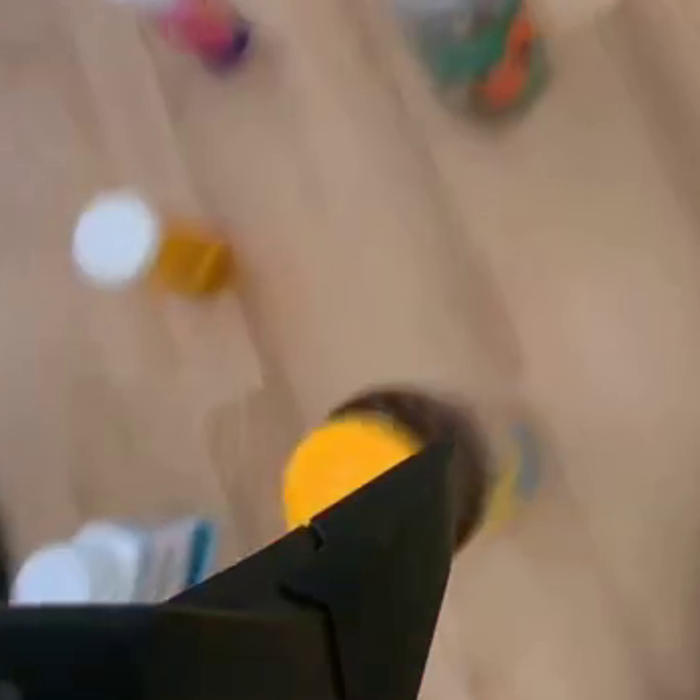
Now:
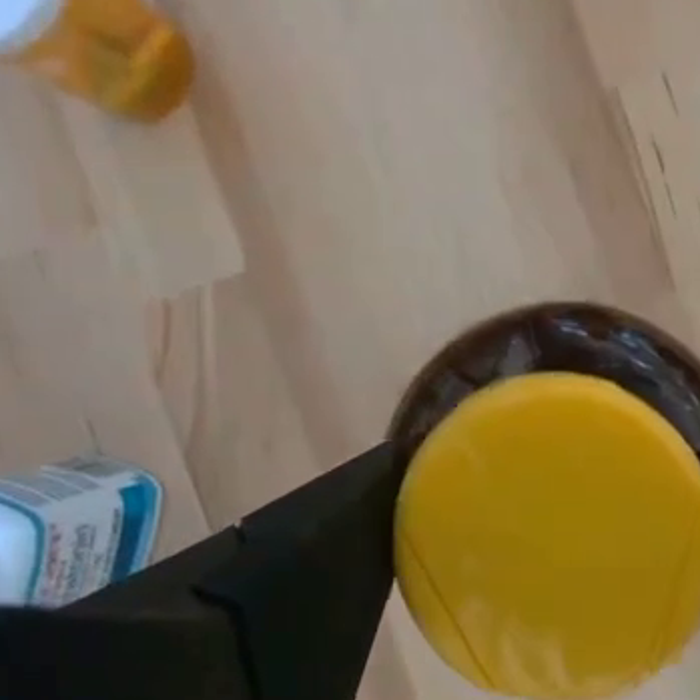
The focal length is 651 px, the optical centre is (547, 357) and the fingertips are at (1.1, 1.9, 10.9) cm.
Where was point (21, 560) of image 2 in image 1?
[135, 563]
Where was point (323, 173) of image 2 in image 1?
[311, 320]
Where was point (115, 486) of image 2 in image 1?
[186, 524]
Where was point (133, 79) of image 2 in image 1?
[200, 272]
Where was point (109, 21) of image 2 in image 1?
[189, 241]
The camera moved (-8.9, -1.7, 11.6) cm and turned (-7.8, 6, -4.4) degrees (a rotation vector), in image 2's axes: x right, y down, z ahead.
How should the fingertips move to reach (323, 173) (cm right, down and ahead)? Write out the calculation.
Match in image 1: (311, 320)
Lens distortion: small
Without the rotation = (311, 320) rotated by (7.8, -6, 4.4) degrees = (232, 204)
Shift in x = 232 − 323 = -91 px
Pixels from centre = 232 − 547 = -315 px
Depth = (focal length × move right − pixels from centre × move ahead) ÷ shift = (651 × (-8.9) − (-315) × 11.6) ÷ (-91) = (-5793.9 − (-3654)) ÷ (-91) = -2139.9 ÷ (-91) = 23.5 cm
Right of the camera = (x − centre x) × depth ÷ focal length = (323 − 547) × 23.5 ÷ 651 = -8.1 cm
Down from the camera = (y − centre y) × depth ÷ focal length = (173 − 357) × 23.5 ÷ 651 = -6.6 cm
From the fingertips = (right, down, depth) − fingertips = (-8.1, -6.6, 23.5) − (1.1, 1.9, 10.9) = (-9.2, -8.5, 12.6) cm
Is that point where the fingertips would close? no
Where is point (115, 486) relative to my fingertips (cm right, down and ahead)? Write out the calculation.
Match in image 1: (186, 524)
Lens distortion: small
Without the rotation = (186, 524) rotated by (7.8, -6, 4.4) degrees = (92, 408)
Shift in y = 408 − 486 = -78 px
Pixels from centre = 408 − 357 = 51 px
Depth = (focal length × move down − pixels from centre × move ahead) ÷ shift = (651 × (-1.7) − 51 × 11.6) ÷ (-78) = (-1106.7 − 591.6) ÷ (-78) = -1698.3 ÷ (-78) = 21.8 cm
Right of the camera = (x − centre x) × depth ÷ focal length = (115 − 547) × 21.8 ÷ 651 = -14.5 cm
Down from the camera = (y − centre y) × depth ÷ focal length = (486 − 357) × 21.8 ÷ 651 = 4.3 cm
From the fingertips = (right, down, depth) − fingertips = (-14.5, 4.3, 21.8) − (1.1, 1.9, 10.9) = (-15.6, 2.4, 10.9) cm
Is that point where the fingertips would close? no
